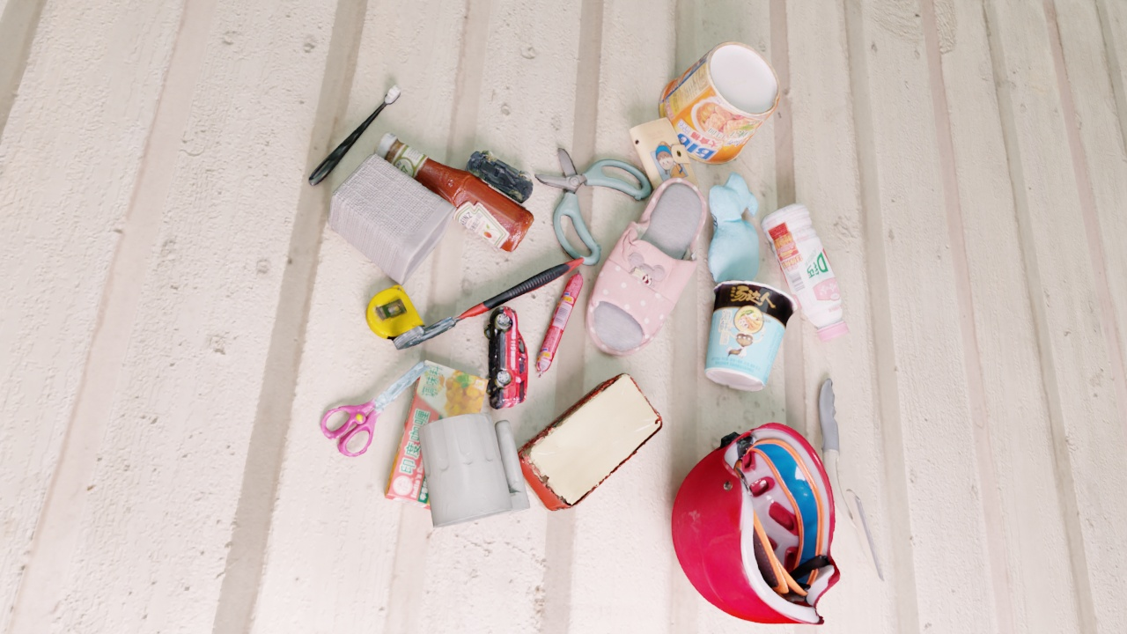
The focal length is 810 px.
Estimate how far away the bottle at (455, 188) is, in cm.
98.1
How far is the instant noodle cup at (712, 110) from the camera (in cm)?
115.6
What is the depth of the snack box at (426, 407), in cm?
89.5
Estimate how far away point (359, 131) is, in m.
0.973
